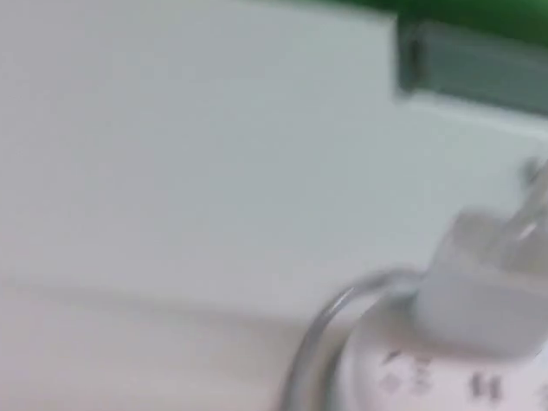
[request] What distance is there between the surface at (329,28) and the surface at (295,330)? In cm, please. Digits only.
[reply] 28.1
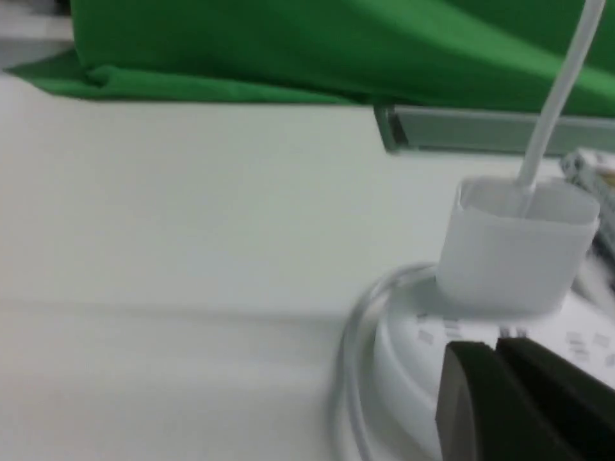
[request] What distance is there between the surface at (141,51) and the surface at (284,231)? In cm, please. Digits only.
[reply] 31.8
